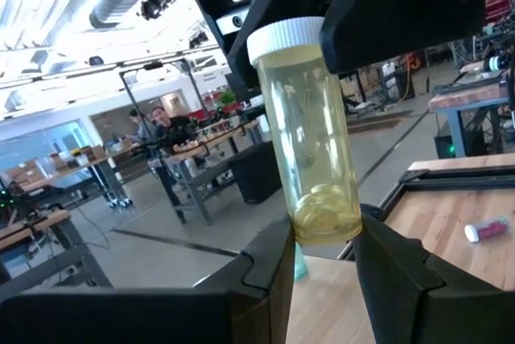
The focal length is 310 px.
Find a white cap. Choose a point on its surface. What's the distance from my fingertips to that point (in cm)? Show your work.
Where the fingertips would meet: pixel (330, 228), depth ≈ 11.0 cm
White cap: pixel (290, 32), depth ≈ 8.5 cm
Ahead = object depth − fingertip depth = 8.5 − 11.0 = -2.5 cm
Right of the fingertips ≈ -1.3 cm
Down from the fingertips ≈ -5.8 cm
Distance = √(ahead² + right² + down²) = √((-2.5)² + (-1.3)² + (-5.8)²) = 6.4 cm
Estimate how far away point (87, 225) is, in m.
4.446
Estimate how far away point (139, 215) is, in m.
4.655
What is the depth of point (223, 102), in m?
4.342
